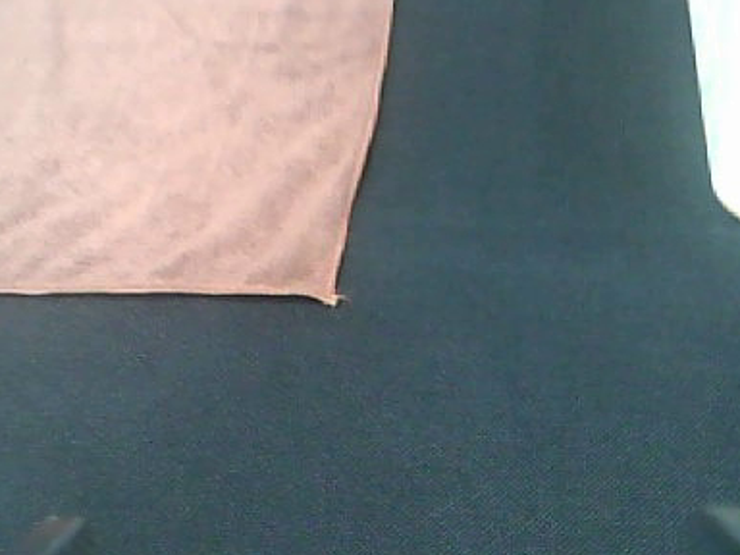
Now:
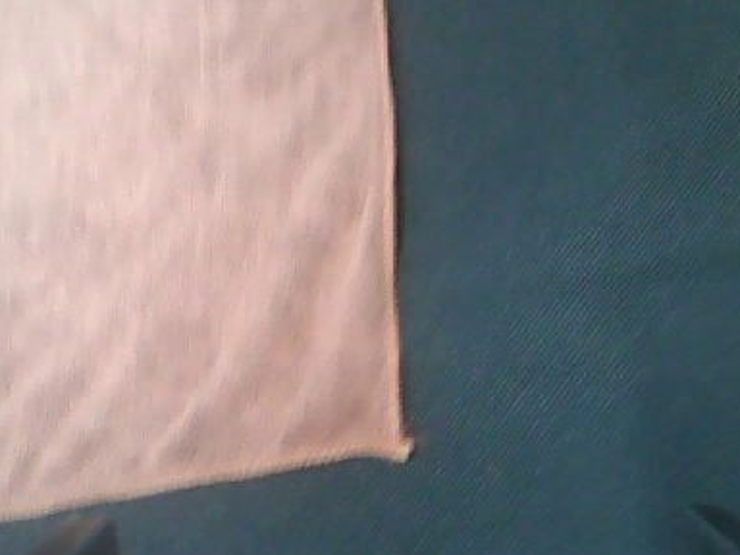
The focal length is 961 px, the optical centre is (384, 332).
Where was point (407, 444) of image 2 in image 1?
[336, 297]
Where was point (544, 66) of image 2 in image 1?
[487, 108]
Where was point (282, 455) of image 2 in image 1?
[244, 287]
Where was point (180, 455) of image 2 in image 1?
[165, 276]
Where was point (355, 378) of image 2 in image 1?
[311, 255]
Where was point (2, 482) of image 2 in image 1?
[12, 271]
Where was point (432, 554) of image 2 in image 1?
[341, 365]
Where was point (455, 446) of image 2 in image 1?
[373, 306]
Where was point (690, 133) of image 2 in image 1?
[573, 164]
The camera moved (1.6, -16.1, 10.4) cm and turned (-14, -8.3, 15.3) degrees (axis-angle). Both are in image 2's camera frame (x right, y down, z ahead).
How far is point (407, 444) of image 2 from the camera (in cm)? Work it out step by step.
Match in image 1: (336, 297)
Lens distortion: small
With the camera's turn undone = (336, 297) rotated by (14, 8.3, -15.3) degrees = (435, 53)
Shift in y = 53 - 444 = -391 px
Pixels from centre = 53 - 332 = -279 px
Depth = (focal length · move down - pixels from centre · move ahead) / shift = (961 · (-16.1) - (-279) · 10.4) / (-391) = (-15472.1 - (-2901.6)) / (-391) = -12570.5 / (-391) = 32.1 cm
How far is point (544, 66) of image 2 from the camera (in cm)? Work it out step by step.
Match in image 1: (487, 108)
Lens distortion: small
With the camera's turn undone = (487, 108) rotated by (14, 8.3, -15.3) degrees = (542, -209)
Shift in y = -209 - 66 = -275 px
Pixels from centre = -209 - 332 = -541 px
Depth = (focal length · move down - pixels from centre · move ahead) / shift = (961 · (-16.1) - (-541) · 10.4) / (-275) = (-15472.1 - (-5626.4)) / (-275) = -9845.7 / (-275) = 35.8 cm
